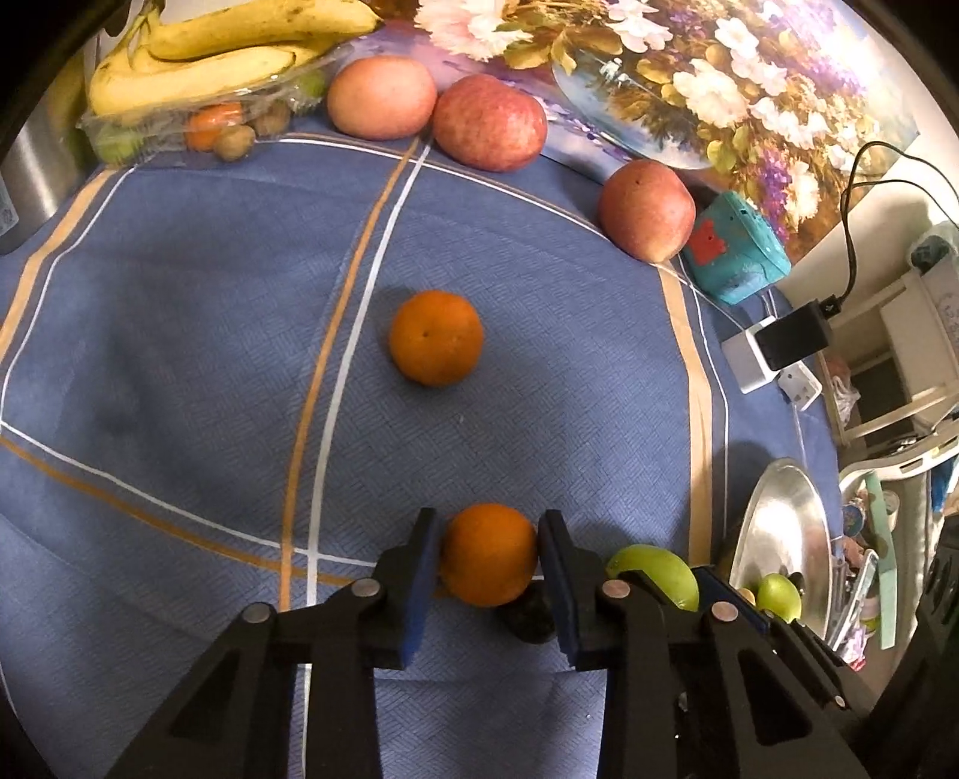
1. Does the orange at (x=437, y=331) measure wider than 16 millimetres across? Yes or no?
Yes
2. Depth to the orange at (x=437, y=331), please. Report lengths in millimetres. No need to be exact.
From the viewpoint of this photo, the orange at (x=437, y=331) is 127 millimetres away.
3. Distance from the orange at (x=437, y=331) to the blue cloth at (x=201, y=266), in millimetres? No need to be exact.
A string stretched from the blue cloth at (x=201, y=266) to the orange at (x=437, y=331) would measure 120 millimetres.
